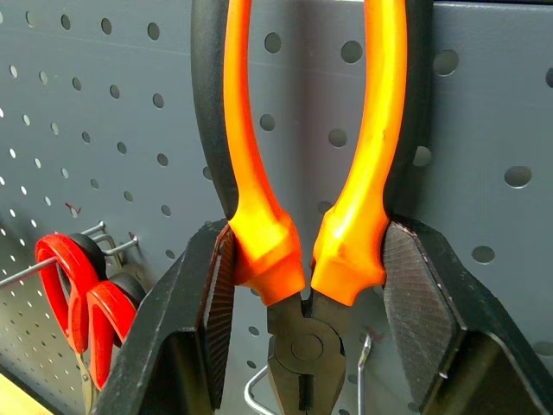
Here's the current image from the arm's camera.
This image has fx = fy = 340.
The camera sees pixel (21, 118) at a depth of 7.0 inches.
The straight-line distance between pixel (21, 118) and the pliers at (350, 238) is 7.4 inches.
From the look of it, pixel (392, 286) is 3.3 inches from the camera.
The image puts the pliers at (350, 238) at a depth of 3.2 inches.
The depth of pixel (470, 115) is 3.5 inches.
Looking through the camera, pixel (317, 381) is about 3.9 inches away.
Of pixel (396, 401) and pixel (467, 26), the lower depth value goes to pixel (467, 26).
Seen from the camera, pixel (227, 59) lies at a depth of 2.8 inches.
